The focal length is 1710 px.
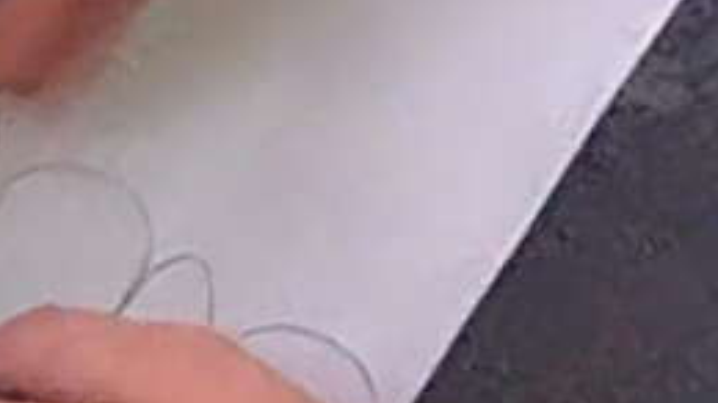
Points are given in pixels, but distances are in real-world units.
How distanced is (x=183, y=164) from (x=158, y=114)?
0.012 metres

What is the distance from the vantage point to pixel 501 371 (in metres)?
0.335

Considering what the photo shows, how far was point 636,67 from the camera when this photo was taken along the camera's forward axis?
0.353m

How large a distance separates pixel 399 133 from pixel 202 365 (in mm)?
87

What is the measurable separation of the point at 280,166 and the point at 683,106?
0.266 ft

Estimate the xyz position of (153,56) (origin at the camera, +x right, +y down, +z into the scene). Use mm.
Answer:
(-42, -29, 347)

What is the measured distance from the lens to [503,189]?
0.346 m

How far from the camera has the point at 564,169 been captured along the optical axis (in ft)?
1.136

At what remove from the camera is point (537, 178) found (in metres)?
0.347

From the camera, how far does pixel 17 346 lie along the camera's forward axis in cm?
29.8

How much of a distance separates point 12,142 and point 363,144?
0.071m

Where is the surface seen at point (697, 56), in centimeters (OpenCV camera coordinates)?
(6.7, -2.9, 35.5)

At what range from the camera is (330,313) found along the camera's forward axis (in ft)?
1.090

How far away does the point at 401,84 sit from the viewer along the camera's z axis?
0.354 metres

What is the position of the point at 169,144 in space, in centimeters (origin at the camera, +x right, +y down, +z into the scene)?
(-3.8, -1.1, 34.1)

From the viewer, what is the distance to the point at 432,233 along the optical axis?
34.1cm

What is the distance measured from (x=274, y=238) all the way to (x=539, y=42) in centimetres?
7.0

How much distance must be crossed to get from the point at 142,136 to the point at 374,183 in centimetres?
4.7
